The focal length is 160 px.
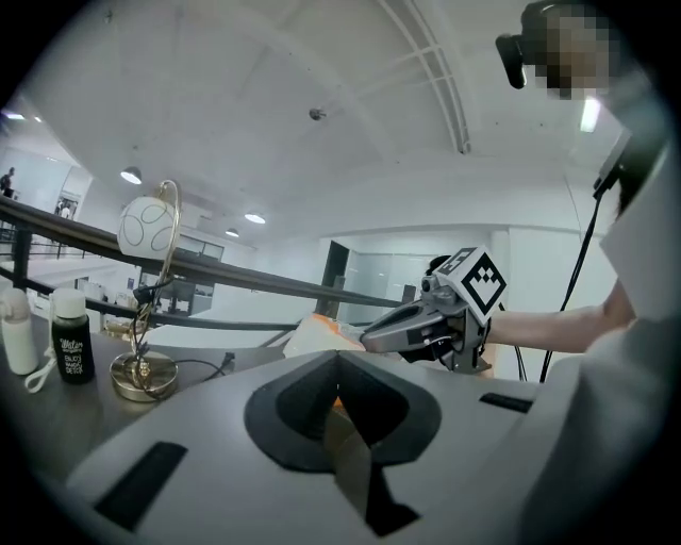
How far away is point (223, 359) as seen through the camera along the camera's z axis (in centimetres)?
36.4

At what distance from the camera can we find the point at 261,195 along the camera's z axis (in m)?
3.88

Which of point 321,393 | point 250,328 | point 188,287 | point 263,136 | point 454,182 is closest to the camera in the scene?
point 321,393

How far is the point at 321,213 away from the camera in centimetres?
351.8

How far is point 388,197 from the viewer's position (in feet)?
8.25

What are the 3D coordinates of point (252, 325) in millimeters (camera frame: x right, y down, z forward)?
(-370, 227, 634)

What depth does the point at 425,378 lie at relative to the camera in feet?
0.20

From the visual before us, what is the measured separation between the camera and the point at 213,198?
151.28 inches

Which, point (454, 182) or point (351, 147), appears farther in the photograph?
point (351, 147)

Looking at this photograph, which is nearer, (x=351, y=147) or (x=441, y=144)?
(x=441, y=144)

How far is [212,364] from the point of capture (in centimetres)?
31.8

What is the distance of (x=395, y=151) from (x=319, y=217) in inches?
80.86

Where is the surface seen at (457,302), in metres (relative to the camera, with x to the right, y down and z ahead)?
(0.136, 0.034, 0.157)

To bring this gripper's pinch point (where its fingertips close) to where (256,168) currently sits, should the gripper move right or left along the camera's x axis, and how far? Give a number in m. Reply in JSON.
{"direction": "left", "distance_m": 1.780}

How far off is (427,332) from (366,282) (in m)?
4.53

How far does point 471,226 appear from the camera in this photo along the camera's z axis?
1.69 meters

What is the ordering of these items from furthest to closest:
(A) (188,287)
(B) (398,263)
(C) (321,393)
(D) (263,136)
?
(A) (188,287), (B) (398,263), (D) (263,136), (C) (321,393)

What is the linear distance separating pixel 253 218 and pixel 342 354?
425.7cm

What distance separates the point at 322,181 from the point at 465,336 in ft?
13.06

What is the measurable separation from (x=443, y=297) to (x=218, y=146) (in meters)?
4.03

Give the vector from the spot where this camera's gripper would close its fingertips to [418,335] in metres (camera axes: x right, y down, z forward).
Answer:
(0.084, 0.018, 0.054)

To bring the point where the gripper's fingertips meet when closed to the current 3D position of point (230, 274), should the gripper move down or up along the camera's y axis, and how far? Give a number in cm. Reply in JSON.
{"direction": "up", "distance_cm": 5.0}

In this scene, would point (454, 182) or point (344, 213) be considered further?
point (344, 213)

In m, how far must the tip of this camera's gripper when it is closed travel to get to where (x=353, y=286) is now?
4.82

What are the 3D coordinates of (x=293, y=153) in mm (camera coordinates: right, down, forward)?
(-862, -2314, 2631)

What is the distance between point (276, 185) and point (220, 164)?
1387mm

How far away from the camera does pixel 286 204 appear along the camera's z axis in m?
4.37
